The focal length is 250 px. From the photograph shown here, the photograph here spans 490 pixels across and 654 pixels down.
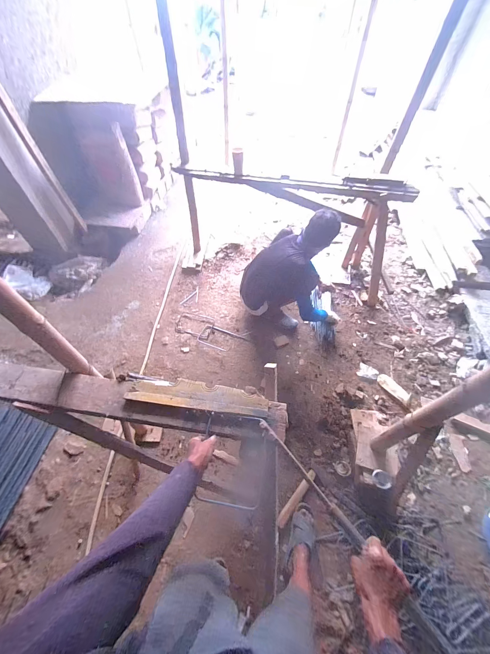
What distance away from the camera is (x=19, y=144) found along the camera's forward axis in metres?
1.960

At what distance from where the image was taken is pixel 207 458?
2.086 feet

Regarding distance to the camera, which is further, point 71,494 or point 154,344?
point 154,344

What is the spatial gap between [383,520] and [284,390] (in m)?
0.796

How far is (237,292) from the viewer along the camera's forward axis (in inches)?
84.44

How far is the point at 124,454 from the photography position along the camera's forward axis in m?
1.473

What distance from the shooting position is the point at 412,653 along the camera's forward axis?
3.345 feet

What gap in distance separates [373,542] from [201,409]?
20.25 inches

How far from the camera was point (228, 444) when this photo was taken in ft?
4.832

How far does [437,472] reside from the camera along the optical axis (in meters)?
1.408

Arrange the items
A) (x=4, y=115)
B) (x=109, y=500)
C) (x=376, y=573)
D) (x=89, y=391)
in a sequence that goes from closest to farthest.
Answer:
(x=376, y=573)
(x=89, y=391)
(x=109, y=500)
(x=4, y=115)

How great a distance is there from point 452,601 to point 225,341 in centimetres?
168.4

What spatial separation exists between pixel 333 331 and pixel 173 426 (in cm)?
144.2

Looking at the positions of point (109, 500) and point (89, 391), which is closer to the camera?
point (89, 391)

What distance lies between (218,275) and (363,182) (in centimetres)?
130.4

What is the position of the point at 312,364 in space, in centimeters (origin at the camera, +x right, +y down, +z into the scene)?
(47.1, 26.0, 177.6)

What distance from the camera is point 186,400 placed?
2.643 ft

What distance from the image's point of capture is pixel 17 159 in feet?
6.551

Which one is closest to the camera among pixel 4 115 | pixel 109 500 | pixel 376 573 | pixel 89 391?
pixel 376 573

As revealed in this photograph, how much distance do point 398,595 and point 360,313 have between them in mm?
1871

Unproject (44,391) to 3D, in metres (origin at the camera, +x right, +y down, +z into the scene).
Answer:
(-0.734, 0.234, 0.928)

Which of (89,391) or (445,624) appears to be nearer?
(89,391)

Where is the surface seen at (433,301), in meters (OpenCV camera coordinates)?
(1.657, -0.228, 2.234)
